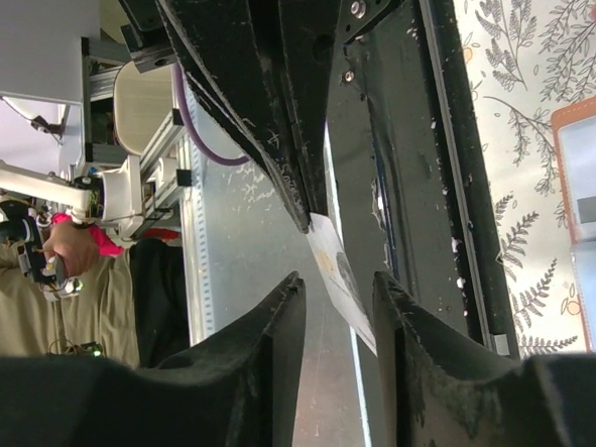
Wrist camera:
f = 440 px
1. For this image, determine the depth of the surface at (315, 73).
14.1 centimetres
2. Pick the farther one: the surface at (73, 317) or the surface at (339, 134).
The surface at (73, 317)
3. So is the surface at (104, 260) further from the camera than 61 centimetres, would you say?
Yes
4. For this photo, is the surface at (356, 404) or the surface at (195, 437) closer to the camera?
The surface at (195, 437)
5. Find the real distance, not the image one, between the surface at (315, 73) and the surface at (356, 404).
32.2 centimetres
